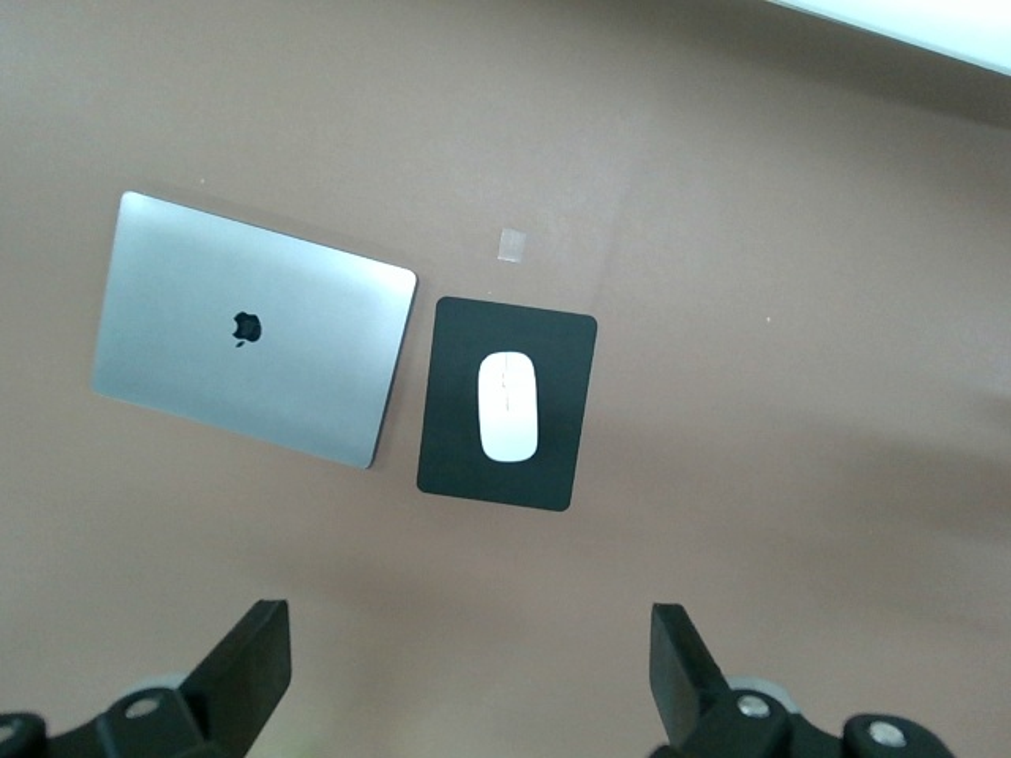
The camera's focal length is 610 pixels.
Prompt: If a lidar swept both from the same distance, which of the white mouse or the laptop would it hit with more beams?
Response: The laptop

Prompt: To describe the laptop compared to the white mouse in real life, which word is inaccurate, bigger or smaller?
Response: Smaller

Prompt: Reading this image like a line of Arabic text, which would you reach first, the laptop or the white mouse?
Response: The white mouse

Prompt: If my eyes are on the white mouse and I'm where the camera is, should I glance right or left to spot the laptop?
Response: Left

